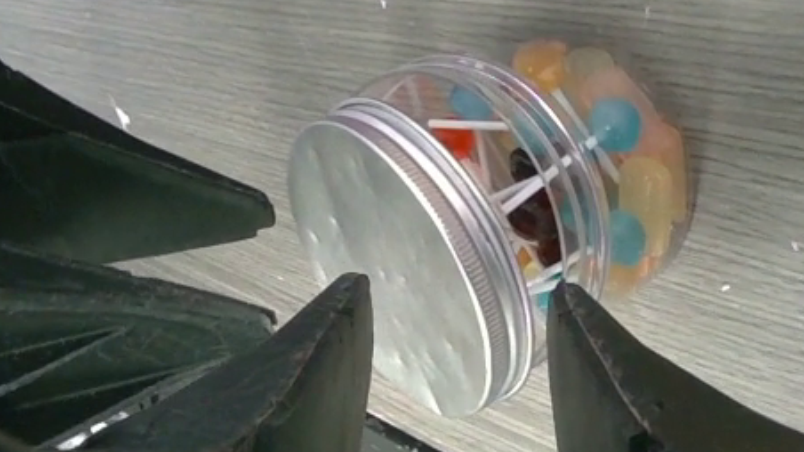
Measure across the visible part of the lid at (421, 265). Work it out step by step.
Physical span ≈ 7.5 cm
Edge pixels: (329, 115), (501, 395)
Span in pixels = √((501 − 329)² + (395 − 115)²) = 329 px
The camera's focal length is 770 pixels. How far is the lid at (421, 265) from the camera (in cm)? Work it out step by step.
Depth = focal length × physical span ÷ span in pixels = 770 × 7.5 ÷ 329 = 17.6 cm
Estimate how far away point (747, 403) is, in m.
0.220
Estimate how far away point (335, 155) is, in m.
0.179
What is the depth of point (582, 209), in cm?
18.0
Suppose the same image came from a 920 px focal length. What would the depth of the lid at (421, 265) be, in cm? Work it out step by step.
Depth = focal length × physical span ÷ span in pixels = 920 × 7.5 ÷ 329 = 21.0 cm
